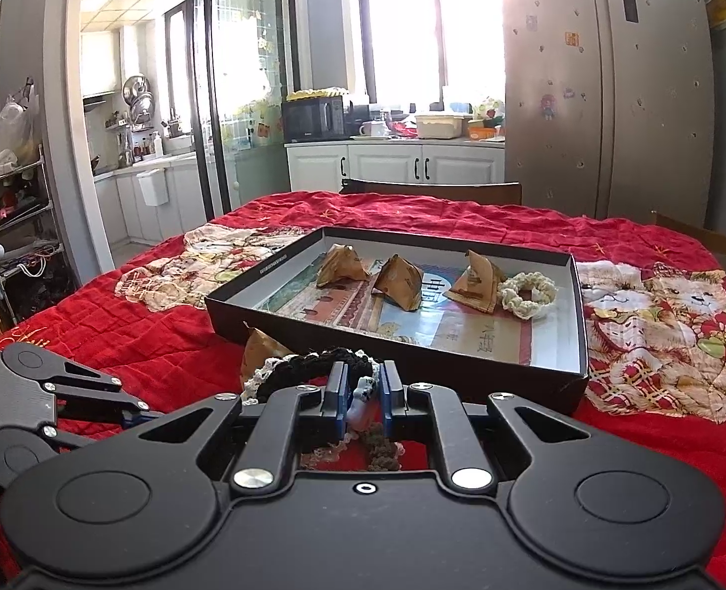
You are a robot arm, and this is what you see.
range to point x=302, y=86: 230.8 cm
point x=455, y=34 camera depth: 183.7 cm
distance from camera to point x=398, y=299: 35.8 cm
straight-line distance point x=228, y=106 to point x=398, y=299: 202.9 cm
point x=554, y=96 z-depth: 113.0 cm
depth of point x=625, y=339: 28.0 cm
